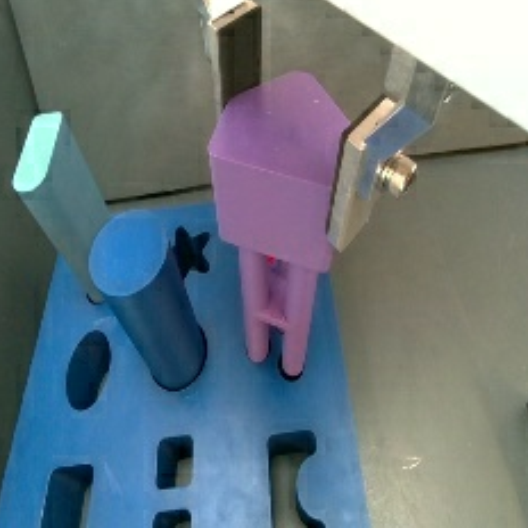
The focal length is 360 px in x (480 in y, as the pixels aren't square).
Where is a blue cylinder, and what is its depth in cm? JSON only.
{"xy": [133, 262], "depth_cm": 17.8}
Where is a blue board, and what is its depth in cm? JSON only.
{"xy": [99, 435], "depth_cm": 23.9}
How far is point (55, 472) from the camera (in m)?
0.232
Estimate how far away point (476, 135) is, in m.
0.394
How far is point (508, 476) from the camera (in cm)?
25.9
